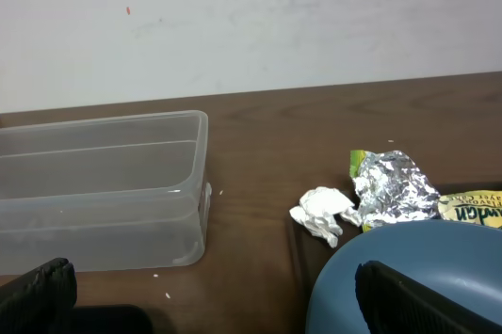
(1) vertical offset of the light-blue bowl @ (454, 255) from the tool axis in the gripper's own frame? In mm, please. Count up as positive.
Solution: -81
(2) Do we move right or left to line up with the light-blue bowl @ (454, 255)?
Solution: right
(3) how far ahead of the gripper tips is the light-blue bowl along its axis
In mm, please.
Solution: 101
